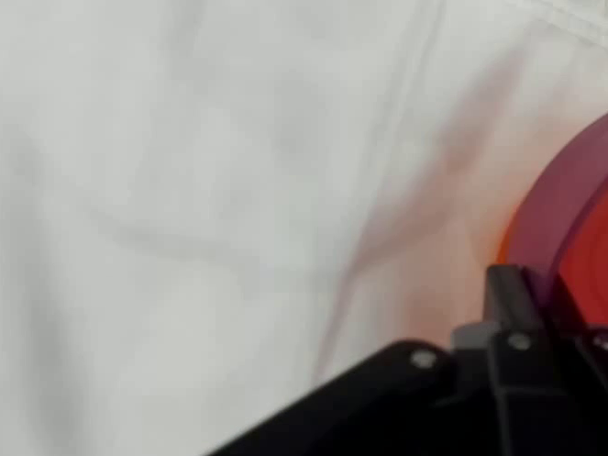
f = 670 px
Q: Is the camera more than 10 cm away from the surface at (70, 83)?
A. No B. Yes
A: B.
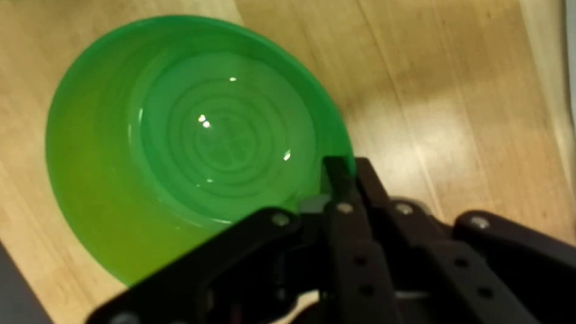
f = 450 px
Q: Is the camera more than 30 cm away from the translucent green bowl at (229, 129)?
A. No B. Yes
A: A.
